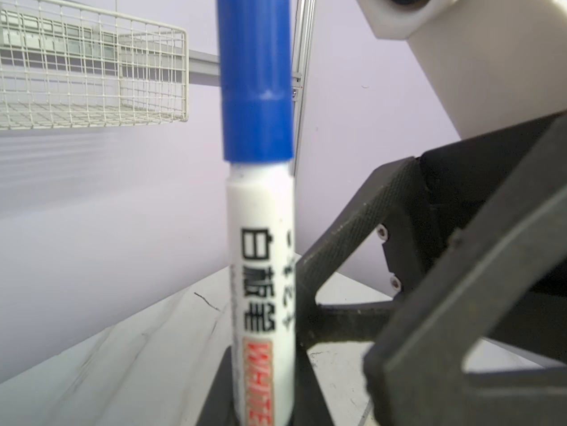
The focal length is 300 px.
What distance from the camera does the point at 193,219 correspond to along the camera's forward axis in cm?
57.9

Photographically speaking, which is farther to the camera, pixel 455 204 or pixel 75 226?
pixel 75 226

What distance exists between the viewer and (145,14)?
39.9 centimetres

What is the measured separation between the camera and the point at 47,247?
0.386 m

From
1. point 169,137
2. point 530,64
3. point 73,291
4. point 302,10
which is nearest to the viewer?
point 530,64

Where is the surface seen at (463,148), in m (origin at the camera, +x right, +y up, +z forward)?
(0.061, 0.021, 0.106)

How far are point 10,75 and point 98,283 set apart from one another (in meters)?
0.284

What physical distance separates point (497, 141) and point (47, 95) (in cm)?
43.4

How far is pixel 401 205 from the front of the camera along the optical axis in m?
0.118

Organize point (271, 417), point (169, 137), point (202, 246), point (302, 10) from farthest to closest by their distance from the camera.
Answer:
point (302, 10), point (202, 246), point (169, 137), point (271, 417)

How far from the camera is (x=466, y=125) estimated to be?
116 mm

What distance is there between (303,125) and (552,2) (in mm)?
682

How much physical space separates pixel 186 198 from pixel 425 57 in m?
0.498

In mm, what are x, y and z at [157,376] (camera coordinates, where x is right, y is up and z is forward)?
(-168, -200, 404)

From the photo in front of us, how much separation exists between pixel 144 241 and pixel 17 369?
0.219m

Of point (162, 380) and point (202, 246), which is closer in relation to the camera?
point (162, 380)

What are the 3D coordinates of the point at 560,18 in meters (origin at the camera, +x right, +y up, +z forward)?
(0.071, 0.047, 0.078)

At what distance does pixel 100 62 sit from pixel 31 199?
18.2cm

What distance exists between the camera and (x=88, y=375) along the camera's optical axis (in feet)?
1.275

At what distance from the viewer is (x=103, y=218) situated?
1.430ft

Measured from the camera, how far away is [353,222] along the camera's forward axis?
0.105m

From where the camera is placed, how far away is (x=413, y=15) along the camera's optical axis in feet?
0.316

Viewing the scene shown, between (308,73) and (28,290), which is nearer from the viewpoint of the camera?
(28,290)
